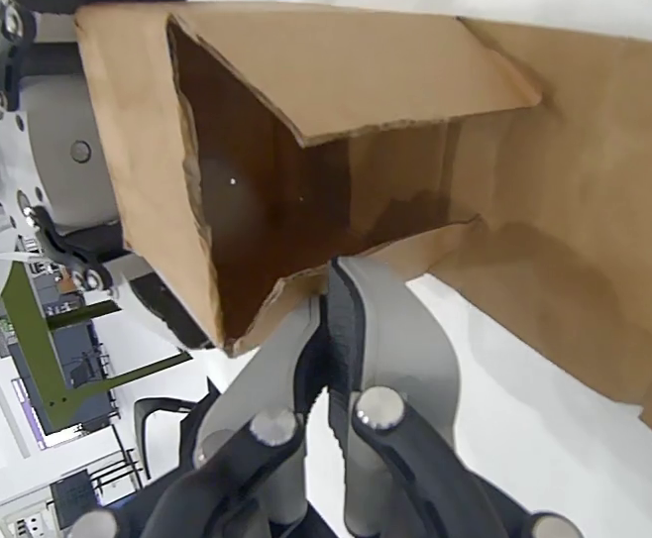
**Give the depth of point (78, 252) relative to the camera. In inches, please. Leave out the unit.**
7.1

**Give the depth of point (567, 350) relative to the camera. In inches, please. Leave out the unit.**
5.0

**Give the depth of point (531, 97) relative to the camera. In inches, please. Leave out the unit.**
4.4

